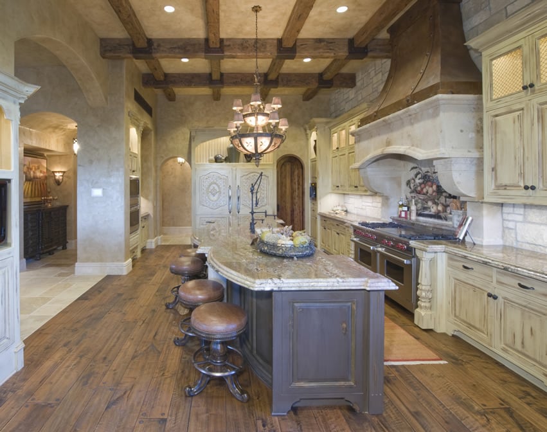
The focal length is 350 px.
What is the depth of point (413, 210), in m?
4.832
